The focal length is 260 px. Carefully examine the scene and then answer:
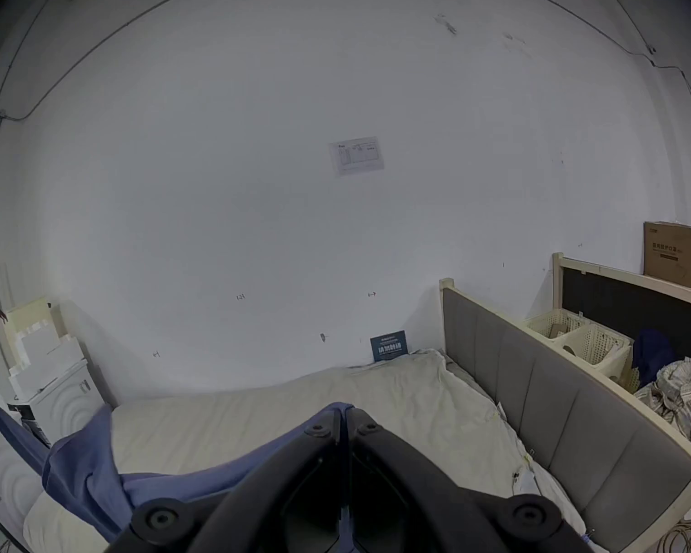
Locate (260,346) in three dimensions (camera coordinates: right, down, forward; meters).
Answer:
(-0.424, 0.344, 1.209)

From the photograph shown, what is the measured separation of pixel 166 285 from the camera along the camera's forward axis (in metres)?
1.127

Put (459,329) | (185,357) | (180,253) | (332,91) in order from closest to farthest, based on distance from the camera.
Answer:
(459,329), (332,91), (180,253), (185,357)

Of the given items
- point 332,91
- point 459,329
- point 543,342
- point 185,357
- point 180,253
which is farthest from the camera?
point 185,357

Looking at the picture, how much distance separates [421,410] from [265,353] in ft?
2.621

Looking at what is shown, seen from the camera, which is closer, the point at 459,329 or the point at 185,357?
the point at 459,329

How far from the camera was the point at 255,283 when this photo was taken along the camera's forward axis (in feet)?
3.811

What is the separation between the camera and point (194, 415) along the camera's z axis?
985 millimetres

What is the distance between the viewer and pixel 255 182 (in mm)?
1087

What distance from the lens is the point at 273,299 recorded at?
1.179 m

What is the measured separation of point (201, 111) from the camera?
998 mm

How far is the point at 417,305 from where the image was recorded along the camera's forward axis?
1232 millimetres

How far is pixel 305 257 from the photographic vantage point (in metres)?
1.160

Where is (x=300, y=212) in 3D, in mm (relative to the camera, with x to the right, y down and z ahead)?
(-201, -289, 1125)

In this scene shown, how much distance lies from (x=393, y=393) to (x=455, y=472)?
1.429 ft

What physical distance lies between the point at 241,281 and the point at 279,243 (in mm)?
255

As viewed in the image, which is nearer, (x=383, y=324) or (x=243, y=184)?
(x=243, y=184)

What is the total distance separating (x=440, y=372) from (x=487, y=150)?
1.128 metres

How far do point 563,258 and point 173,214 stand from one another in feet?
7.029

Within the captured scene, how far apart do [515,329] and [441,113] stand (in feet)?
3.557

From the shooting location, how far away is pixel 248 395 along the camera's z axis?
1.112 m

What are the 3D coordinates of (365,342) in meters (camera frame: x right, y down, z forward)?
(0.098, 0.322, 1.242)

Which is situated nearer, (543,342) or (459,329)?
(543,342)
